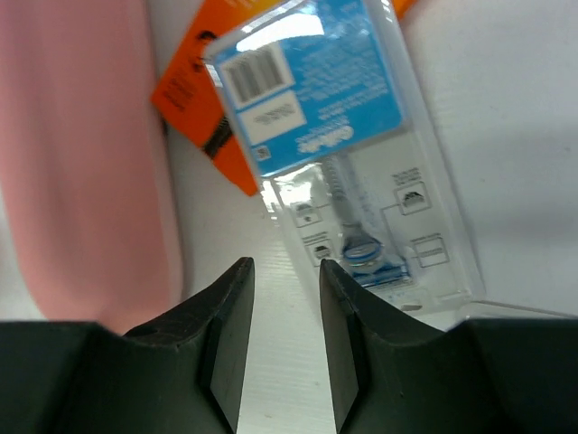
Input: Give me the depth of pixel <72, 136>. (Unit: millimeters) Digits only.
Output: 270
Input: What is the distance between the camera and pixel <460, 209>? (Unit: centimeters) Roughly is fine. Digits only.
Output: 20
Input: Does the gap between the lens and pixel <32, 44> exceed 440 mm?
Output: no
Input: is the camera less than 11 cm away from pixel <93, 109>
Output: no
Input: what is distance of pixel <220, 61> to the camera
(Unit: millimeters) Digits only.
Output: 192
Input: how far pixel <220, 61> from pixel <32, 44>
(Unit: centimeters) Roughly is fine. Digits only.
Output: 18
